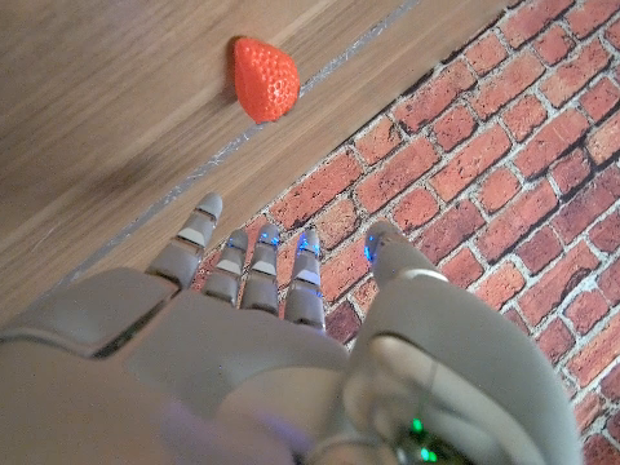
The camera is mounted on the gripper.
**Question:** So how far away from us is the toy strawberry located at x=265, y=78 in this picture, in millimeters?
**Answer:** The depth is 173 millimeters.

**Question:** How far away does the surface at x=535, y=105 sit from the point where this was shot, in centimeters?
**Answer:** About 61.5 centimeters from the camera.

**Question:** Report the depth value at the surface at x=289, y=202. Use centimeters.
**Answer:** Its depth is about 53.0 centimeters.

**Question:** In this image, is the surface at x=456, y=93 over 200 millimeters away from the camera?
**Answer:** yep

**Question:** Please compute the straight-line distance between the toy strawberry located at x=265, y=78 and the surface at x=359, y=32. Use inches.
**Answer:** Straight line: 5.7 inches.

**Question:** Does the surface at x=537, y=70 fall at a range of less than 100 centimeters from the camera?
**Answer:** yep

